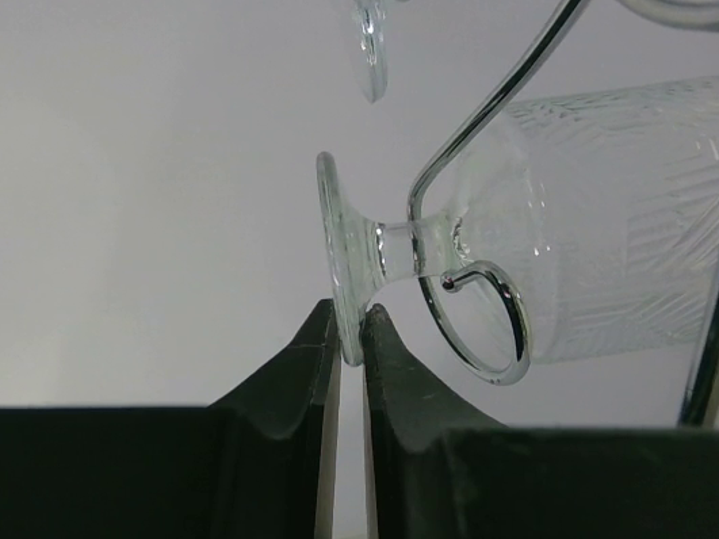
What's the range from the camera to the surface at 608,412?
578 mm
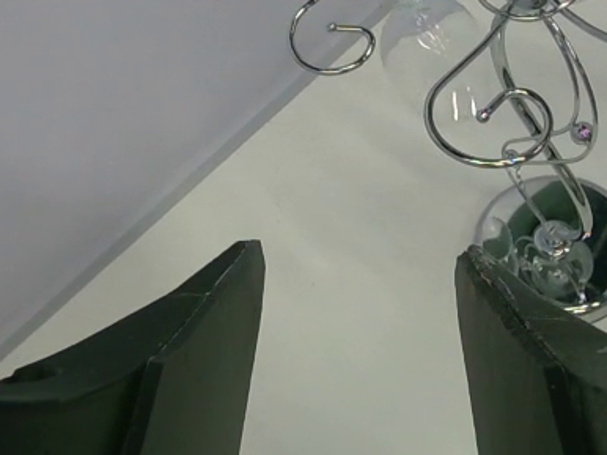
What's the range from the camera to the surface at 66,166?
670 mm
